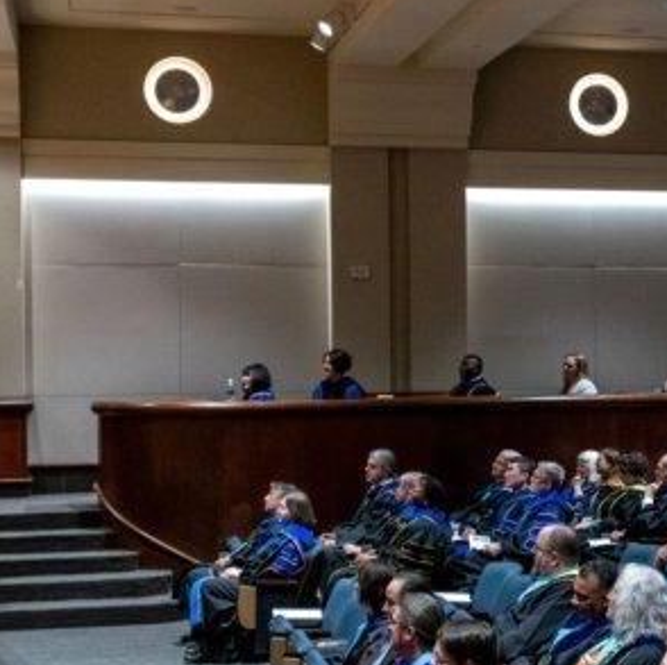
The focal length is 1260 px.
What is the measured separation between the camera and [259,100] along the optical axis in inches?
442

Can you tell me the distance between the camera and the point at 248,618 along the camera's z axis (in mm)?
6796

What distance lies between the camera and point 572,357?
37.0ft

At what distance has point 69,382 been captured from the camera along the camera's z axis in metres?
11.0

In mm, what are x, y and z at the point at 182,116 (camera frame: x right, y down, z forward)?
(-1325, -1890, 11094)

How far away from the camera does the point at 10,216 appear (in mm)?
10641

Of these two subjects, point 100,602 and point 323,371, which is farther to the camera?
point 323,371

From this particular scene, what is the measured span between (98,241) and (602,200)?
15.7 ft

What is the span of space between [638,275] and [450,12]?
4.06 m

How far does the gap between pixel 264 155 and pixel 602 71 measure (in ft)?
11.0

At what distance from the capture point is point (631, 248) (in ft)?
40.2

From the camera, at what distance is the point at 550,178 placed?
38.6ft

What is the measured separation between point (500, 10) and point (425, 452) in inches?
127

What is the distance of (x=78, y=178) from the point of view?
1088cm

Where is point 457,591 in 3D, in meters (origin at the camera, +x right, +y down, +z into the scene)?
(0.69, 1.44, 7.00)

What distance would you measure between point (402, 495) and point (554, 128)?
532cm

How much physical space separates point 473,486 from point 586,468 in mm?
937

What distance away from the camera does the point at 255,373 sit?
9.25m

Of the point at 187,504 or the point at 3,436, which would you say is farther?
the point at 3,436

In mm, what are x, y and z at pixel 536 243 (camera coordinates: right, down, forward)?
(1924, -837, 12011)

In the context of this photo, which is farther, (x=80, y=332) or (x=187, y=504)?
(x=80, y=332)
